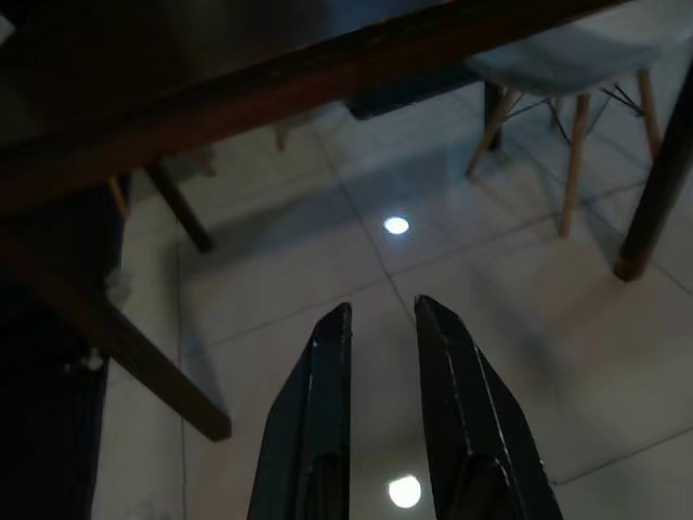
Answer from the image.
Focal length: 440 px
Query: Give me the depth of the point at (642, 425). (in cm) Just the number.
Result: 78.2
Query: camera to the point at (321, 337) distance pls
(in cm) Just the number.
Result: 9.1
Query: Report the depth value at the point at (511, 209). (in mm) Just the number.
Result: 1157
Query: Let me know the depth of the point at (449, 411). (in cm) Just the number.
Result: 7.6
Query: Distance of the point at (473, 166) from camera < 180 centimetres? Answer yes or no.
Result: Yes
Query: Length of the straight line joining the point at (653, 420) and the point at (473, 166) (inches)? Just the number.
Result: 30.5
